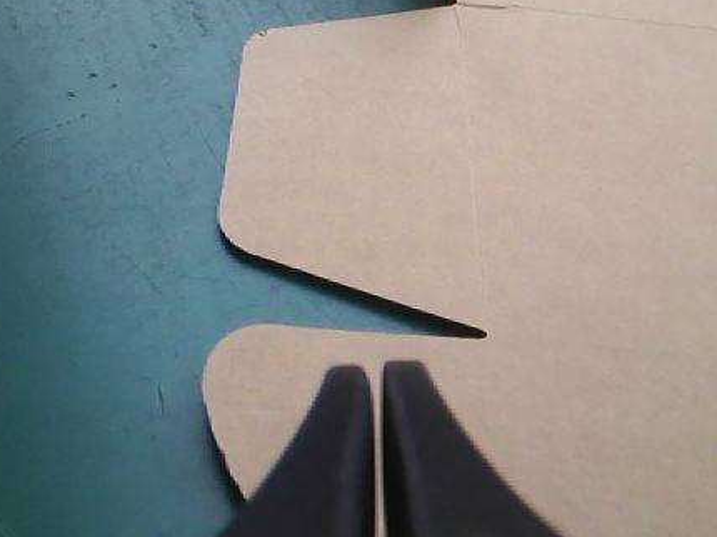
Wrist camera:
the box at pixel <642, 184> forward offset from the fingertips along the gripper's pointing direction: 226 mm.
the box at pixel <642, 184> left-right offset from the jaws: 115 mm right.
